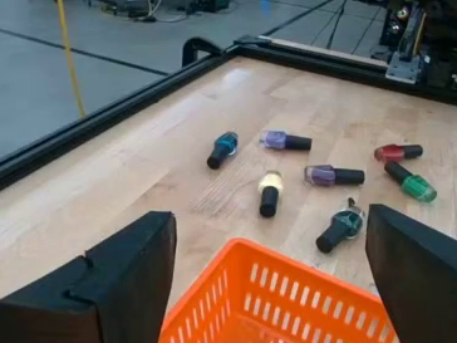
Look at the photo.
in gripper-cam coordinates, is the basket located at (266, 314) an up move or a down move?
In the picture, down.
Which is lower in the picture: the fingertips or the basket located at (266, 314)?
In the picture, the basket located at (266, 314) appears lower than the fingertips.
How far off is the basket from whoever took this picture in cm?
Somewhere near 27.2 centimetres.
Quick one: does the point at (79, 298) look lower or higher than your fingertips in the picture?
In the picture, the point at (79, 298) appears lower than the fingertips.
